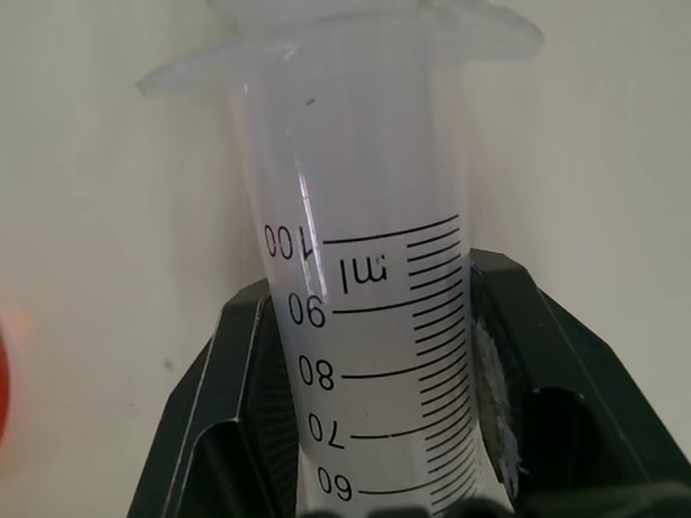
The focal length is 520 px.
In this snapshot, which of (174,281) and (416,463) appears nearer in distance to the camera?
(416,463)

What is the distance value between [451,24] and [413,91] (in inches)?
0.49

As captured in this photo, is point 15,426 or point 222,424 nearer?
point 222,424

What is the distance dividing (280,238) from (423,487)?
0.045 meters

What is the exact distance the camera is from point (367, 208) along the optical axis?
0.071 metres

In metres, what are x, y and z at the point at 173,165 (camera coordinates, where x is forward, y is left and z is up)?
(0.112, 0.038, 0.021)

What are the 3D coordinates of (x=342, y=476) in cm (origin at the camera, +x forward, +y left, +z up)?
(8.3, 0.0, -3.5)

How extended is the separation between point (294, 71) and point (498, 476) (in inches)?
2.51

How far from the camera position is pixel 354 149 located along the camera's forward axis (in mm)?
70

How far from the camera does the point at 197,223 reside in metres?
0.112

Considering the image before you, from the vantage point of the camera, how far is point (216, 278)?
0.113m

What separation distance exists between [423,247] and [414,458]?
3.4 centimetres

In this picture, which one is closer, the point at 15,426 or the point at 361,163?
the point at 361,163

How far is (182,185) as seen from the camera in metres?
0.112

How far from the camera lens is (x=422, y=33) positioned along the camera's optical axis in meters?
0.071

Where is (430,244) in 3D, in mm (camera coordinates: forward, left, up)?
(74, -12, 2)

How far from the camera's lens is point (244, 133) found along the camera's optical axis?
0.075 metres

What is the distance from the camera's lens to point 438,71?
2.87 inches

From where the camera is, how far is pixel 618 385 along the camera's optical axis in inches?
2.51

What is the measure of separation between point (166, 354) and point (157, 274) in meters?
0.018
